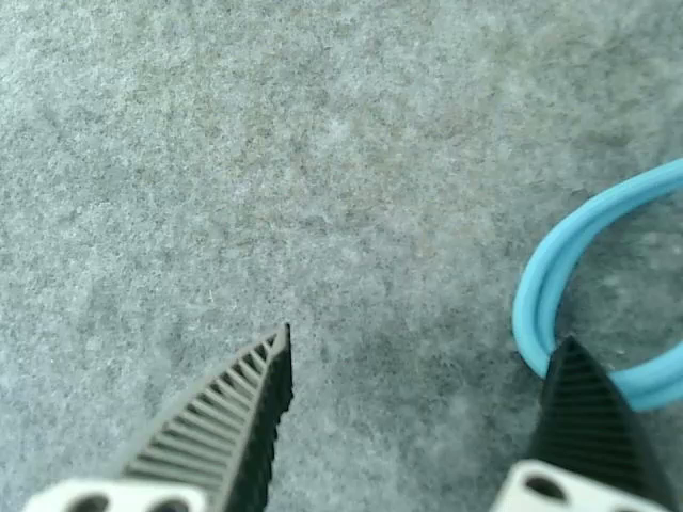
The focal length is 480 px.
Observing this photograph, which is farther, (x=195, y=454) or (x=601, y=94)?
(x=601, y=94)

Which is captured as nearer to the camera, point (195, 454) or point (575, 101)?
point (195, 454)

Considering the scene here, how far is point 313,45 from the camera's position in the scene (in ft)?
0.599

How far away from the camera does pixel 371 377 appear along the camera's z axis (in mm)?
158

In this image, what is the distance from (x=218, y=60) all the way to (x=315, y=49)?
41mm

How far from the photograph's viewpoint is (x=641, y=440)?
88mm

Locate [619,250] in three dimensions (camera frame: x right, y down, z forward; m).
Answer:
(0.083, -0.003, 0.144)

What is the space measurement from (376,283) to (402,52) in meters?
0.083

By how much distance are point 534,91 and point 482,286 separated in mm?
67

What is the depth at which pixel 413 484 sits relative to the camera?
150mm

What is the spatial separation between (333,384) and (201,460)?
0.080 meters

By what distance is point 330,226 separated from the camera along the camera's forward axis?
17.0 centimetres

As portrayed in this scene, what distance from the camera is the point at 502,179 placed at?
15.7 centimetres

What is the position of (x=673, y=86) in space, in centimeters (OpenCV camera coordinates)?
(10.2, -5.4, 14.8)

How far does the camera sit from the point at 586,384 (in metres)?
0.104

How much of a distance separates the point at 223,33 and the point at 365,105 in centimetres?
6.9

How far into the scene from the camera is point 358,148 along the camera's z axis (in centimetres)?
17.2

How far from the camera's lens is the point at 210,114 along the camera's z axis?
0.625 feet

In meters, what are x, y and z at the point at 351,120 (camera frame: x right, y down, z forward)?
(0.004, -0.051, 0.174)

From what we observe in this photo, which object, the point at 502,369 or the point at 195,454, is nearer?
the point at 195,454

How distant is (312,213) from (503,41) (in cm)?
8.7
